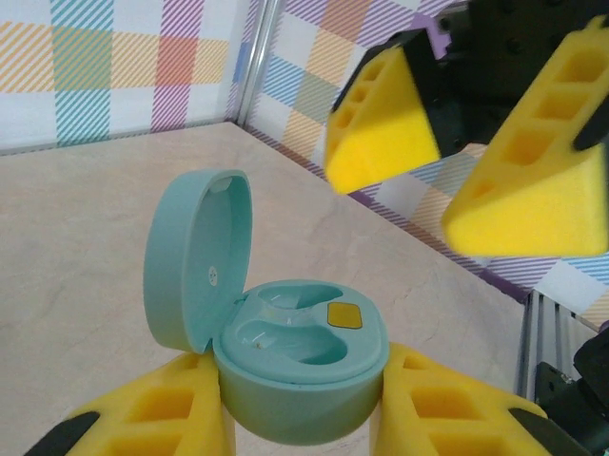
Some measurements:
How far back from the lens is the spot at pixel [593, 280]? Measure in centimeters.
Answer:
64.7 centimeters
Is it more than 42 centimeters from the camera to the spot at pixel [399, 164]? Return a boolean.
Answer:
False
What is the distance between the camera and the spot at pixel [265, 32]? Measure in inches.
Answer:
31.2 inches
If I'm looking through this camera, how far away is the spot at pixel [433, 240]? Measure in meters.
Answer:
0.777 meters
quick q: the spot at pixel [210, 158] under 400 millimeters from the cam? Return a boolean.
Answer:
False
